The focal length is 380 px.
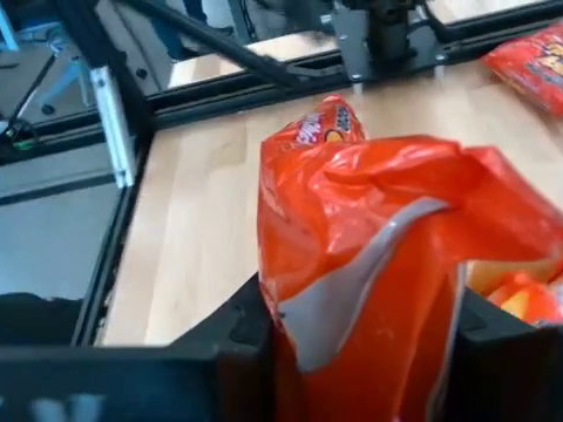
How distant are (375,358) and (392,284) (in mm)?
13

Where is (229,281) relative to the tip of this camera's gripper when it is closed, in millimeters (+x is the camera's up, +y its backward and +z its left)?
(-50, -262, 64)

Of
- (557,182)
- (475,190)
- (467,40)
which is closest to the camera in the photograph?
(475,190)

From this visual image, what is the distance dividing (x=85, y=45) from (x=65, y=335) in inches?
13.00

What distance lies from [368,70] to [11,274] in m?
1.72

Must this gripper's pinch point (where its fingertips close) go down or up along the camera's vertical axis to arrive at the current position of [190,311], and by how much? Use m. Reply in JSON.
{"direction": "down", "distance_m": 0.075}

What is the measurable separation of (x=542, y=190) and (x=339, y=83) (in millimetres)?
282

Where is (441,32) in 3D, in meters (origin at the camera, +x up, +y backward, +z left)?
(0.235, -0.495, -0.211)

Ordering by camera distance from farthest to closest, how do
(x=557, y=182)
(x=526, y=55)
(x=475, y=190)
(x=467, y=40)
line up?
(x=467, y=40) > (x=526, y=55) > (x=557, y=182) > (x=475, y=190)

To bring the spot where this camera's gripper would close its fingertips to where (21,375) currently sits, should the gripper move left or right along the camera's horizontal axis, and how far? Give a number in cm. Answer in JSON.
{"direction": "left", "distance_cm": 3.8}

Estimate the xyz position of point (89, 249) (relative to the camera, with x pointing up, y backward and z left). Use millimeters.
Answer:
(-157, -1592, 786)

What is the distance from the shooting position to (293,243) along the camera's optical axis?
7.0cm

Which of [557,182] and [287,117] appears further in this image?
[287,117]

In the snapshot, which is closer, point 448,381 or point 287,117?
point 448,381

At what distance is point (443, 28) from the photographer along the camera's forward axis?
0.50 metres

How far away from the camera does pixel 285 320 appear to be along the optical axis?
0.217 feet

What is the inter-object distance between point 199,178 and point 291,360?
427 mm

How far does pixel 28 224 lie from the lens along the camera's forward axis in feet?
5.86

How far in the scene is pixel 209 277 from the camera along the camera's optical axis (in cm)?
38.1

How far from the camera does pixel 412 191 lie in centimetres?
6.2

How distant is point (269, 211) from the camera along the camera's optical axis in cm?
8.0

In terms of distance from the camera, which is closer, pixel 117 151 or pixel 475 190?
pixel 475 190

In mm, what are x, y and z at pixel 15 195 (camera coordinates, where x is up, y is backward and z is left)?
(79, -1950, 1333)

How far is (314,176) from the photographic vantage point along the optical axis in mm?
71

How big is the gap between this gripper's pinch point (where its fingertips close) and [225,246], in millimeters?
300

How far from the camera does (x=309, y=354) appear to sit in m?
0.07

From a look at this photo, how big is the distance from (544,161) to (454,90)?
0.15 meters
